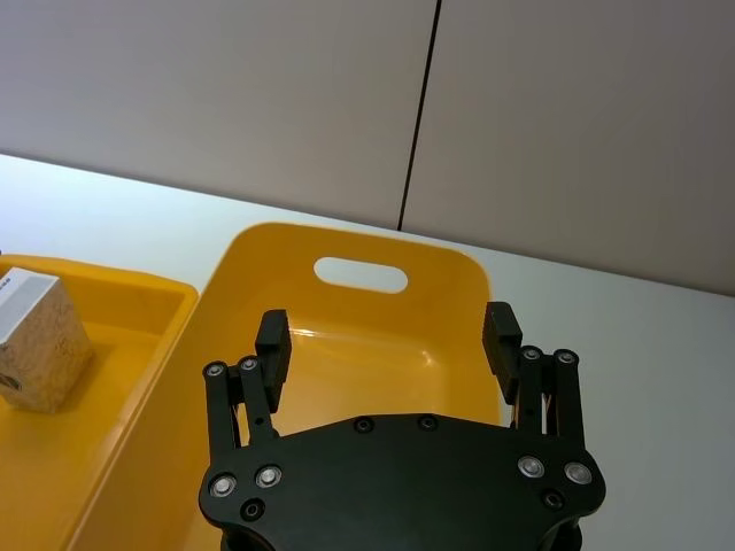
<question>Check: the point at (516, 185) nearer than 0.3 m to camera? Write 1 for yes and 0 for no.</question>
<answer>0</answer>
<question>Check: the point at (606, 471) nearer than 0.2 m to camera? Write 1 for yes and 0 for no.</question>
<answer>0</answer>
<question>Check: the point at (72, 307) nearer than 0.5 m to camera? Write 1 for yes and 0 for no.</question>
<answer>1</answer>
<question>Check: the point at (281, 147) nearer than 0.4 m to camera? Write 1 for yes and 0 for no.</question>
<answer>0</answer>
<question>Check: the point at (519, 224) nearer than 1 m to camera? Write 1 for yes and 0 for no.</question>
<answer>1</answer>
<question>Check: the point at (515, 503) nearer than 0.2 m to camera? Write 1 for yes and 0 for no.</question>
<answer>1</answer>
